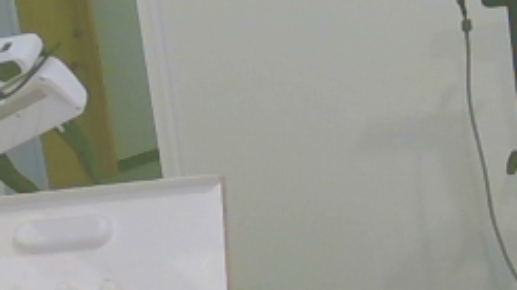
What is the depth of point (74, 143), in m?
1.023
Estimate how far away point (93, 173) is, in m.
1.048
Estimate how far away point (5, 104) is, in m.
0.989
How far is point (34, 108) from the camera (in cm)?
98.7
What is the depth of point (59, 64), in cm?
97.4
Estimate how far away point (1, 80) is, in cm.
94.8
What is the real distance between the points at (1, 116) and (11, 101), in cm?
2.7
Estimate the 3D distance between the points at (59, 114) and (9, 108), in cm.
6.2
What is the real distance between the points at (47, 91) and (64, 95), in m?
0.020
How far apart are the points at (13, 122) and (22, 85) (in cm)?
6.2
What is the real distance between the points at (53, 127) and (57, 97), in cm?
4.8
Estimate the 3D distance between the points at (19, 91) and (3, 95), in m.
0.022
